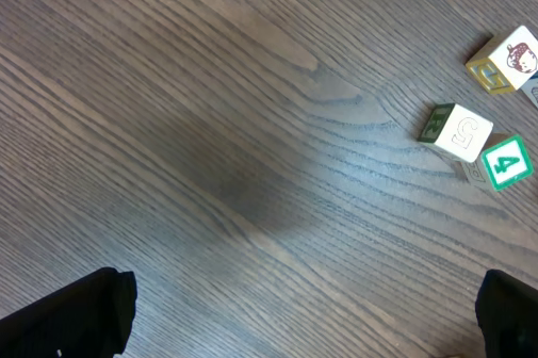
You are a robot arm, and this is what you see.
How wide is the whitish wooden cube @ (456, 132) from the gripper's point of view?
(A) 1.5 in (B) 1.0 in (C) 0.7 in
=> (A) 1.5 in
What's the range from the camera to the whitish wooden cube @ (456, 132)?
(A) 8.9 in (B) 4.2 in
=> (A) 8.9 in
